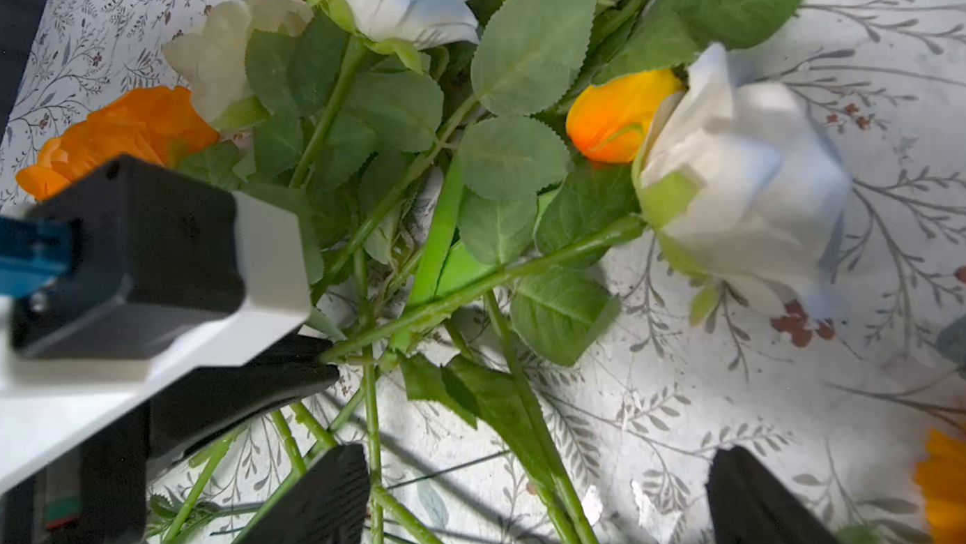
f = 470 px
So if I just push forward from here, do I pass within 2 centimeters of the orange bud seen at 618,116? Write 1 for yes and 0 for no.
=> 0
how far is the orange bud seen at 618,116 in front of gripper along the direction its pointing
=> 10.4 centimeters
